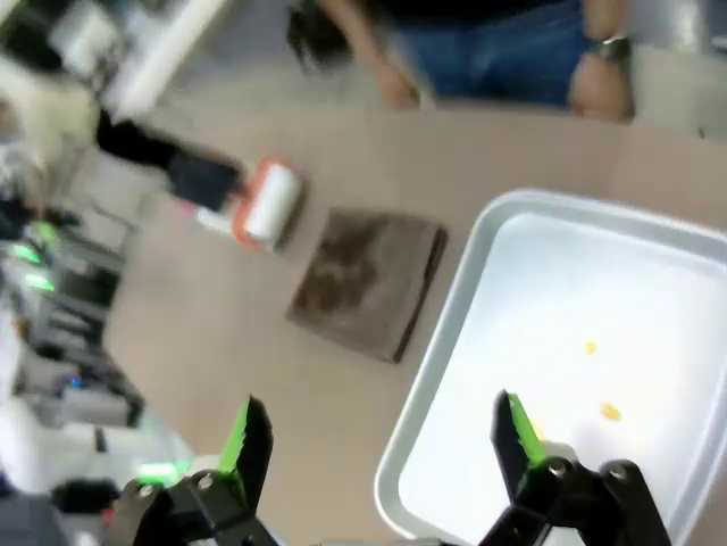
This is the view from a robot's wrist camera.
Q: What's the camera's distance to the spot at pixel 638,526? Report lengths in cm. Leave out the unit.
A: 7.0
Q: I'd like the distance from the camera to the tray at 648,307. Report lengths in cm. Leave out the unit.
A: 31.3
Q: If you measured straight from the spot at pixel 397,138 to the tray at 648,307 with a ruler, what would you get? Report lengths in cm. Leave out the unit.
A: 37.5
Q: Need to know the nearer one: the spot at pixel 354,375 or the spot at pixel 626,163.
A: spot at pixel 626,163
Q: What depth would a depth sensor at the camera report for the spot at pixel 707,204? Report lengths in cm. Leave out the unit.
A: 30.1
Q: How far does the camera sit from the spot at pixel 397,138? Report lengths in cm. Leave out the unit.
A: 53.5
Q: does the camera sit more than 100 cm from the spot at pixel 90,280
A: yes
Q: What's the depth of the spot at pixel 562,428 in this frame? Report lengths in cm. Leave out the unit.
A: 32.5
